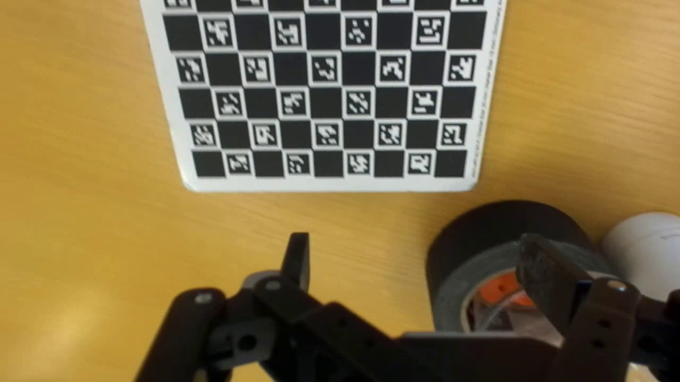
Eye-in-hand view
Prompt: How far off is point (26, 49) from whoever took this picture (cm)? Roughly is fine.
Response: 25 cm.

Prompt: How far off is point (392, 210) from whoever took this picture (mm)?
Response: 285 mm.

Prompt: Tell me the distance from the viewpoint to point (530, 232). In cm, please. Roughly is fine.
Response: 24 cm.

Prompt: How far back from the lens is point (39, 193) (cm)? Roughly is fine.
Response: 31 cm.

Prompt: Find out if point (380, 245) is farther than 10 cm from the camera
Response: Yes.

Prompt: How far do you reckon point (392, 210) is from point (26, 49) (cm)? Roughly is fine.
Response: 27 cm.

